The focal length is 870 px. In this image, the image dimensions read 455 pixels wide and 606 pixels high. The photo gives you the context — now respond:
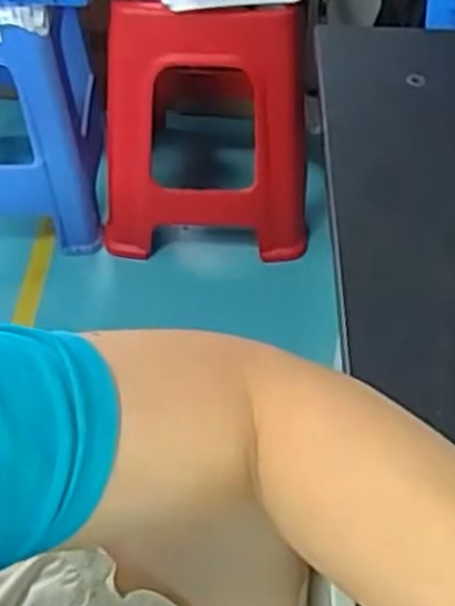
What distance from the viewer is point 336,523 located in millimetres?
356

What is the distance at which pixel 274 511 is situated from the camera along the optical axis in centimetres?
36.9

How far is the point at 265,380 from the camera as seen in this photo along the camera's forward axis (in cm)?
37.9

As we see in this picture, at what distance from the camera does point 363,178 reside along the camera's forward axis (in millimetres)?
542

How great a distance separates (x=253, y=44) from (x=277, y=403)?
3.042ft

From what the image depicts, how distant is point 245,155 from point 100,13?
389 millimetres

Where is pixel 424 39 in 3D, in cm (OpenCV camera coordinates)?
(14.8, -19.9, 64.4)

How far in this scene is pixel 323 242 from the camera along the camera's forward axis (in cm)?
158.9

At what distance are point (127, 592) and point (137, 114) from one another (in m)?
0.983

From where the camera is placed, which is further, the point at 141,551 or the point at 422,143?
the point at 422,143

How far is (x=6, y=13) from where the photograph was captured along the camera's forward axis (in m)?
1.213

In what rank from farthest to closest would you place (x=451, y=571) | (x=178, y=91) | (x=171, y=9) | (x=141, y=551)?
(x=178, y=91)
(x=171, y=9)
(x=141, y=551)
(x=451, y=571)

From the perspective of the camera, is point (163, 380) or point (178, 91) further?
point (178, 91)

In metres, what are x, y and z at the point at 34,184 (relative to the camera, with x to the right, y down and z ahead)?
(-0.321, -0.199, 1.437)

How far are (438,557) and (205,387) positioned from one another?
0.116 metres

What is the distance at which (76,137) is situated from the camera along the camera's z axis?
4.755ft

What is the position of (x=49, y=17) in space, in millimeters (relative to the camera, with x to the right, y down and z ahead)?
(-261, -420, 1252)

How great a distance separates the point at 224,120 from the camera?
5.682ft

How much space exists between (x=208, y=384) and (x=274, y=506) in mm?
58

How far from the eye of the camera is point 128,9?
1.207 metres

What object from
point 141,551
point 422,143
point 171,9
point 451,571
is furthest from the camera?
point 171,9

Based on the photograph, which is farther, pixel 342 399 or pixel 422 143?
pixel 422 143

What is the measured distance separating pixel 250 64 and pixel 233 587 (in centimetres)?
89.9
